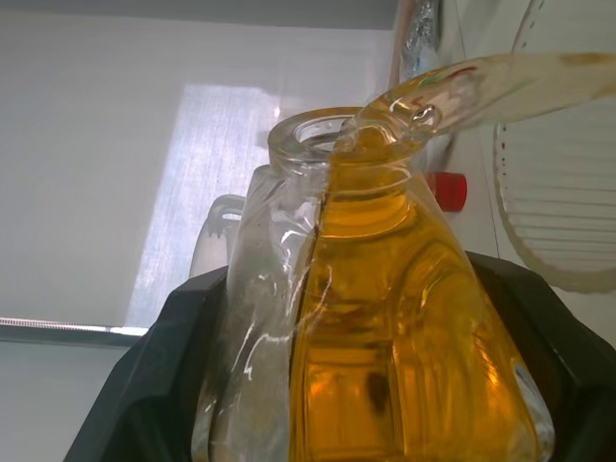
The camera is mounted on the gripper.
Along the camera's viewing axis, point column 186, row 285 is 7.9 centimeters out.
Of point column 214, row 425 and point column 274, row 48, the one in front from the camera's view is point column 214, row 425.
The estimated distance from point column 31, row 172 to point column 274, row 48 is 57.3 centimeters.
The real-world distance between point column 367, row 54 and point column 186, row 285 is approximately 89.9 centimeters.
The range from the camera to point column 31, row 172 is 81.1 centimeters.
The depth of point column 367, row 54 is 86.9 centimeters.
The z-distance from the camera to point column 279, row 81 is 85.1 centimeters.
